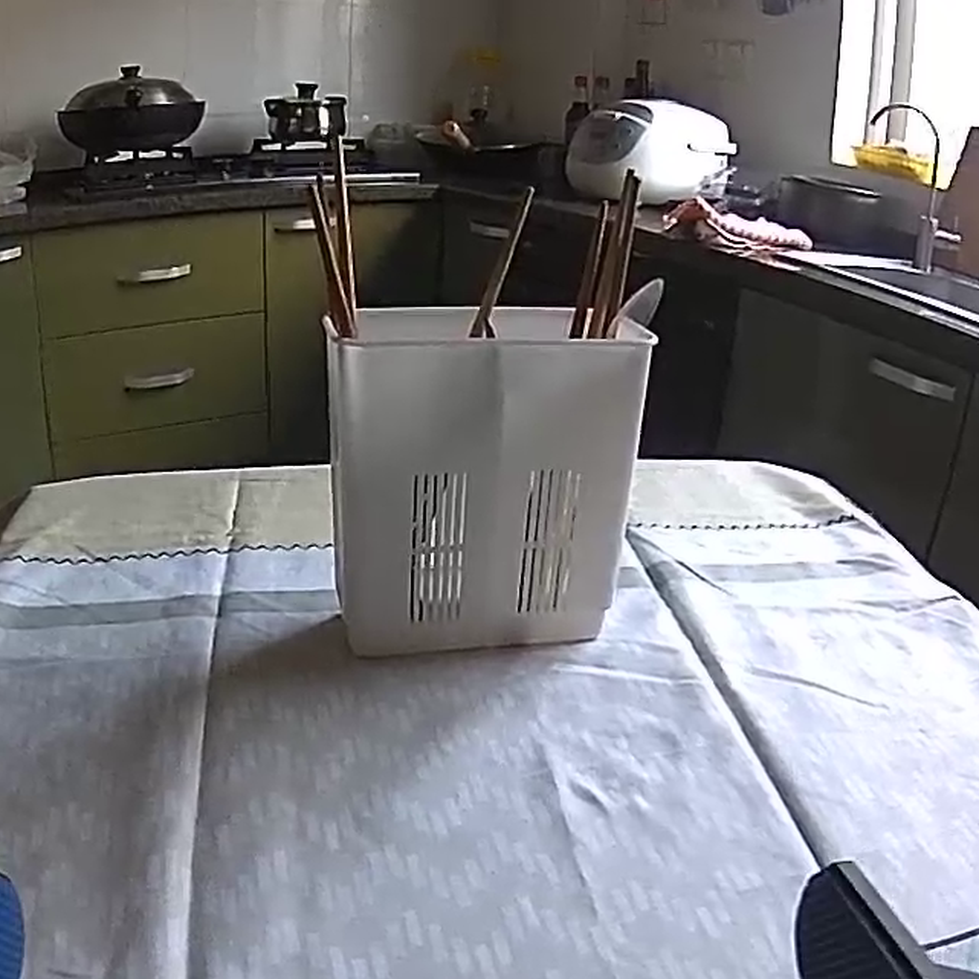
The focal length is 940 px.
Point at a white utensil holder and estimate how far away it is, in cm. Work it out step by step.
Location: (478, 457)
Opposite edges: (333, 484), (631, 473)
Apparent size = √((631 - 333)² + (484 - 473)²) = 298 px
Actual size ≈ 13.7 cm
Distance from the camera = focal length × actual size / apparent size = 940 × 13.7 / 298 = 43.2 cm
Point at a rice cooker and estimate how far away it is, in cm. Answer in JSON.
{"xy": [674, 147], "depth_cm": 156.2}
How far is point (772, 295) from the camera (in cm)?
116.4
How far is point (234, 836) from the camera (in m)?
0.35
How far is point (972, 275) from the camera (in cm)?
129.9
